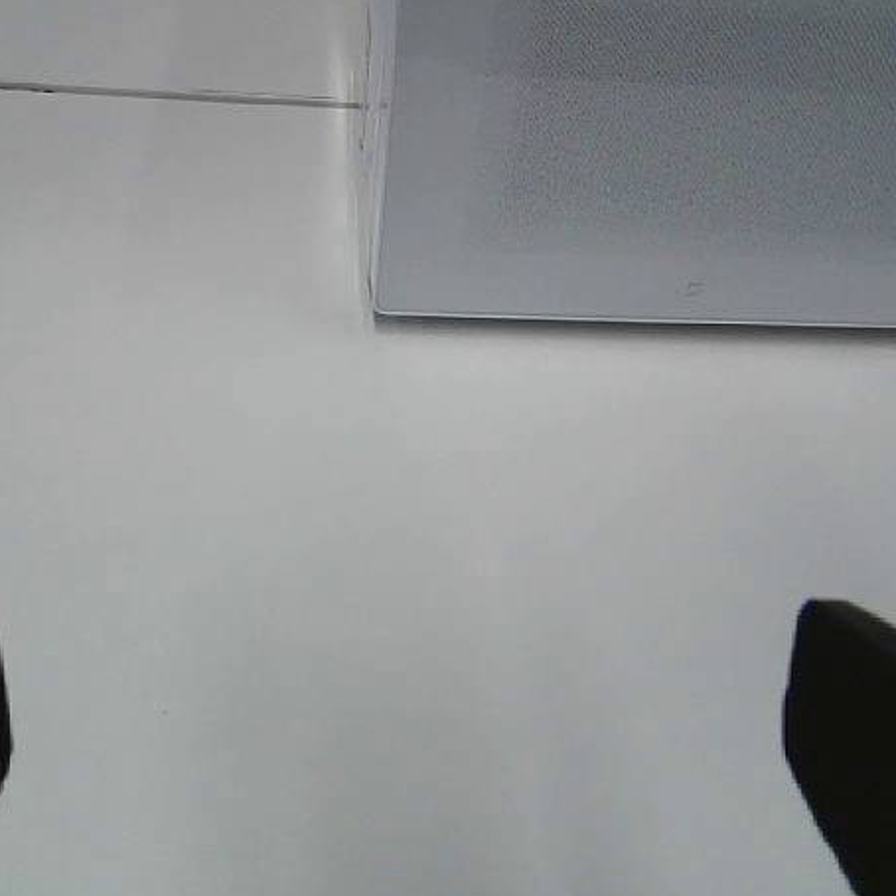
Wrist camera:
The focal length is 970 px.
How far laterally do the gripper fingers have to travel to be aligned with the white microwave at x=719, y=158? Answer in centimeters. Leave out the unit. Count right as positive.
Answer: 15.6
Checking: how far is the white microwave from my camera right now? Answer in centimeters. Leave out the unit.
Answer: 46.6
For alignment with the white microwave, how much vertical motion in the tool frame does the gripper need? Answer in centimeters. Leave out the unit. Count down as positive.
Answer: -2.4
